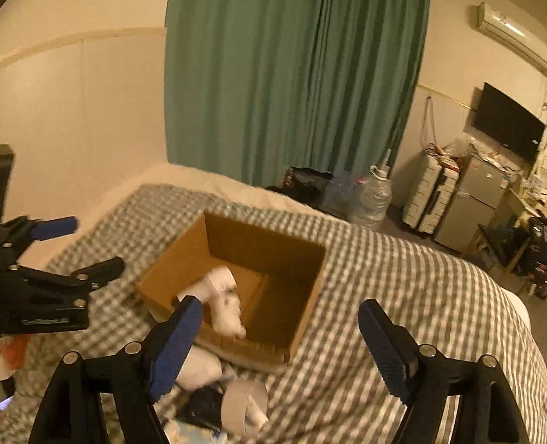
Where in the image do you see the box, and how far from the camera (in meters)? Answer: <242, 247>, 0.425 metres
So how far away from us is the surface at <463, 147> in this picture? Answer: 1.432 metres.
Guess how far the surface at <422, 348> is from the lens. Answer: 0.072 metres.
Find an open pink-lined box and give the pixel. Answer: There isn't an open pink-lined box in this view.
